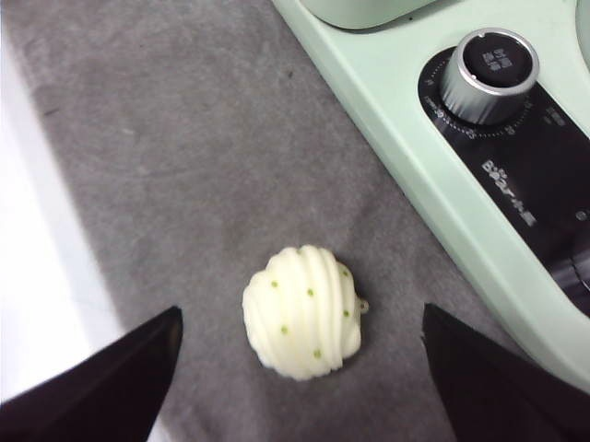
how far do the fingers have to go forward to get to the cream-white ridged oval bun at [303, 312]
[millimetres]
35 mm

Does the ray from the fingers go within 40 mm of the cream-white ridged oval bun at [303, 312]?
yes

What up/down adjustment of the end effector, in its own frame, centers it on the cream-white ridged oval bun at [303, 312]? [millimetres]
down: 21 mm

